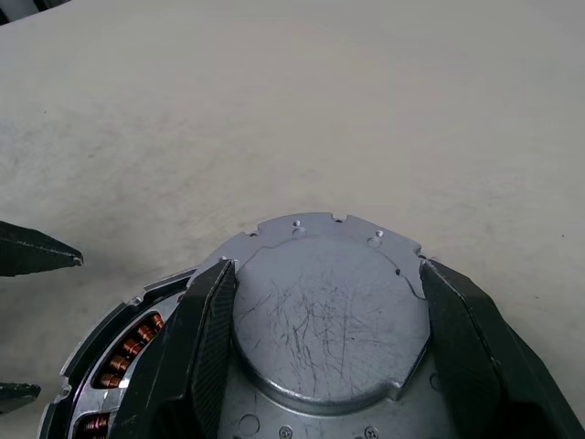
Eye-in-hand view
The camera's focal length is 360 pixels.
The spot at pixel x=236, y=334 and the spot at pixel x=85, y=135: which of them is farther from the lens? The spot at pixel x=85, y=135, I'd say.
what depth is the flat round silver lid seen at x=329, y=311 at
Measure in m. Estimated at 0.093 m.
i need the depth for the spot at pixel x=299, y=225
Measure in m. The spot at pixel x=299, y=225 sits about 0.121 m away.
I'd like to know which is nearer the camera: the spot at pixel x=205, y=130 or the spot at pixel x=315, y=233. The spot at pixel x=315, y=233, I think.
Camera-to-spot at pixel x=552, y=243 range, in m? 0.144 m or so.
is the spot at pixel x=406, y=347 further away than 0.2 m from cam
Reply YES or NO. NO.
